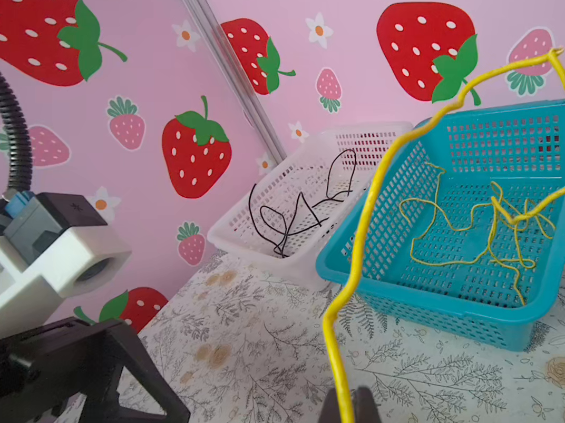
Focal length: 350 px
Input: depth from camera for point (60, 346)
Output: Approximately 238 mm.
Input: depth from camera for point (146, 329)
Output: Approximately 738 mm.
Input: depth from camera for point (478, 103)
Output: Approximately 572 mm.
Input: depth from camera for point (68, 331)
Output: Approximately 257 mm.
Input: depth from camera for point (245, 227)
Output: Approximately 695 mm.
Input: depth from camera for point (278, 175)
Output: Approximately 731 mm.
